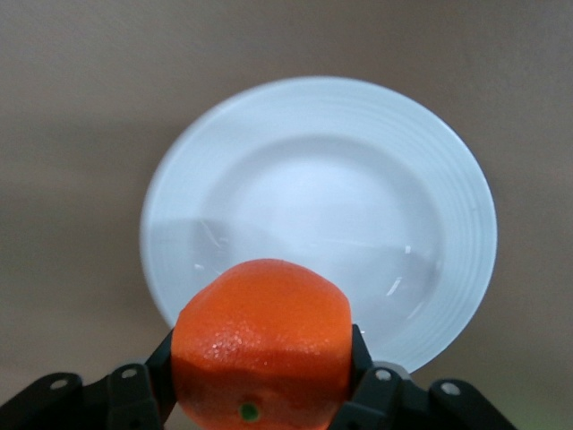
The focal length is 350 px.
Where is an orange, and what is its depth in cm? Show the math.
Position in the image: (261, 344)
Opposite edges: (172, 344), (351, 344)
Size in pixels = 351 − 172 = 179 px
Real size ≈ 6.4 cm
Distance = focal length × real size / size in pixels = 350 × 6.4 / 179 = 12.5 cm
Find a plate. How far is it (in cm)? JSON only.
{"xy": [325, 174], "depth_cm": 21.5}
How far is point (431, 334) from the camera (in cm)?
23.2
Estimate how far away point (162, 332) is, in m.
0.270
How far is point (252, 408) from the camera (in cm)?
11.1
